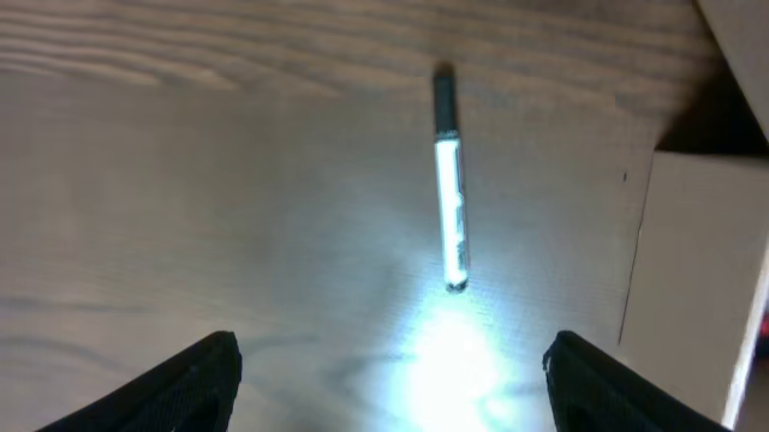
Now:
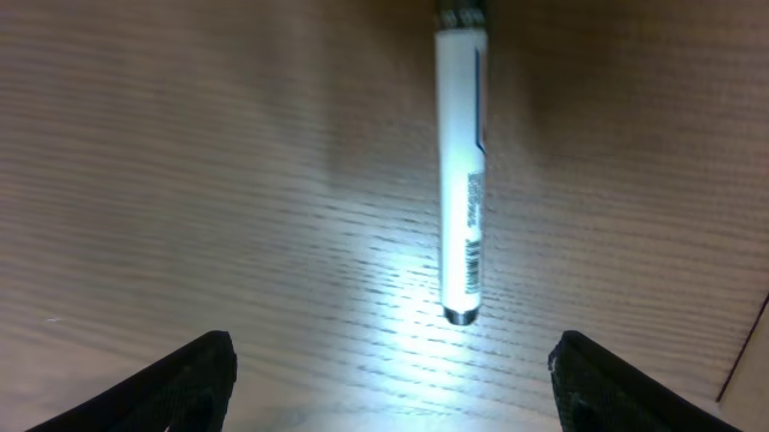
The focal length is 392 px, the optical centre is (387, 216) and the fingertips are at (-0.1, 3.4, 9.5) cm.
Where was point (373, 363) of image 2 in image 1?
[400, 324]
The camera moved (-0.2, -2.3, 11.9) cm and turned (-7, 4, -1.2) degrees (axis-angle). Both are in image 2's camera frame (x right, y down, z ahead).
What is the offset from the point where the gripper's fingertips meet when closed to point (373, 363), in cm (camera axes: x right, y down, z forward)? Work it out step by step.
Same point in image 1: (400, 324)
Lens distortion: small
With the camera's turn undone = (400, 324) rotated by (7, -4, 1.2) degrees = (371, 274)
Shift in y = 274 - 363 = -89 px
Pixels from centre = 274 - 216 = 58 px
Depth = (focal length · move down - pixels from centre · move ahead) / shift = (392 · (-2.3) - 58 · 11.9) / (-89) = (-901.6 - 690.2) / (-89) = -1591.8 / (-89) = 17.9 cm
Right of the camera = (x - centre x) · depth / focal length = (373 - 387) · 17.9 / 392 = -0.6 cm
Down from the camera = (y - centre y) · depth / focal length = (363 - 216) · 17.9 / 392 = 6.7 cm
Offset = (right, down, depth) - fingertips = (-0.6, 6.7, 17.9) - (-0.1, 3.4, 9.5) = (-0.5, 3.3, 8.4) cm
Between the fingers? no
